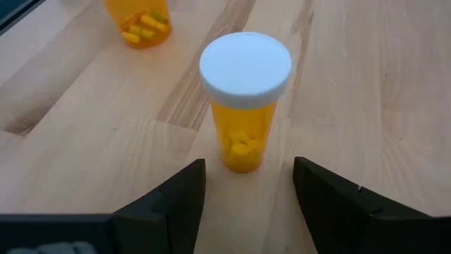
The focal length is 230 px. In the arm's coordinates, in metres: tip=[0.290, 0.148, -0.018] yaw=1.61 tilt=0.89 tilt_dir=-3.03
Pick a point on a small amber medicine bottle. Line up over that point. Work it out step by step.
Small amber medicine bottle: pixel (245, 99)
Going straight down, the gripper lands at: (248, 167)
Gap right in the image ≈ 0.000 m
Gap up in the image ≈ -0.002 m
Image right, in the arm's axes = (cos(yaw), sin(yaw)) = (cos(1.61), sin(1.61)) = (-0.039, 0.999)
Image up, in the arm's axes = (-sin(yaw), cos(yaw)) = (-0.999, -0.039)
Move = gap right · image right + gap up · image up = 0.000 · (-0.039, 0.999) + (-0.002) · (-0.999, -0.039) = (0.002, 0.000) m
Goal = tip + move = (0.290, 0.148) + (0.002, 0.000) = (0.292, 0.148) m
Length of the move = √(0.002² + 0.000²) = 0.002 m
Already lined up (within 0.02 m)? 0.002 < 0.02, so yes
